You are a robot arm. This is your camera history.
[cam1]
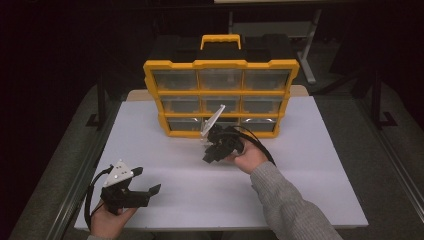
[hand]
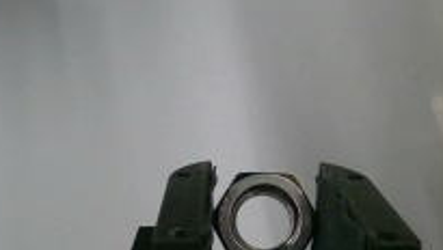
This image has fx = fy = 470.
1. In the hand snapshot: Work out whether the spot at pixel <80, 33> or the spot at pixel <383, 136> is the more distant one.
The spot at pixel <80, 33> sits farther back.
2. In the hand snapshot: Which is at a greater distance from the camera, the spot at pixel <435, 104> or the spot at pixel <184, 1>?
Probably the spot at pixel <184, 1>.
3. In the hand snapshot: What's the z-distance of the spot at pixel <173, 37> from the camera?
22.6 centimetres, roughly.
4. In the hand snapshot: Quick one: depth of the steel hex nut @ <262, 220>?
Looks like 19.1 centimetres.
